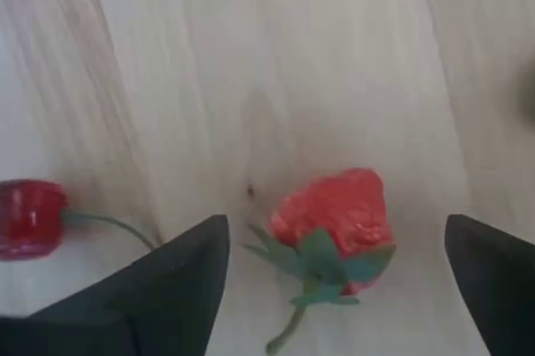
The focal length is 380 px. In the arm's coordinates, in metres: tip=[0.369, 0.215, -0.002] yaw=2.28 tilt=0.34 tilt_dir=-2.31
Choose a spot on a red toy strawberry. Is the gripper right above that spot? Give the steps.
Red toy strawberry: at (328, 230)
Spot straight below the gripper: (347, 237)
Gap right in the picture ≈ -0.006 m
Gap up in the picture ≈ 0.005 m
Picture right, in the arm's axes = (cos(yaw), sin(yaw)) = (cos(2.28), sin(2.28)) = (-0.651, 0.759)
Picture up, in the arm's axes = (-sin(yaw), cos(yaw)) = (-0.759, -0.651)
Move = gap right * picture right + gap up * picture up = -0.006 * (-0.651, 0.759) + 0.005 * (-0.759, -0.651) = (0.000, -0.008) m
Goal = tip + move = (0.369, 0.215) + (0.000, -0.008) = (0.369, 0.207) m
Distance to move = sqrt(0.000^2 + (-0.008)^2) = 0.008 m
Lined up (within 0.02 m)? 0.008 < 0.02, so yes
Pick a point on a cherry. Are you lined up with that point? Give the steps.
Cherry: at (16, 219)
Spot straight below the gripper: (347, 237)
Gap right in the picture ≈ -0.087 m
Gap up in the picture ≈ 0.006 m
Picture right, in the arm's axes = (cos(yaw), sin(yaw)) = (cos(2.28), sin(2.28)) = (-0.651, 0.759)
Picture up, in the arm's axes = (-sin(yaw), cos(yaw)) = (-0.759, -0.651)
Move = gap right * picture right + gap up * picture up = -0.087 * (-0.651, 0.759) + 0.006 * (-0.759, -0.651) = (0.052, -0.070) m
Goal = tip + move = (0.369, 0.215) + (0.052, -0.070) = (0.421, 0.145) m
Distance to move = sqrt(0.052^2 + (-0.070)^2) = 0.087 m
Lined up (within 0.02 m)? 0.087 >= 0.02, so no
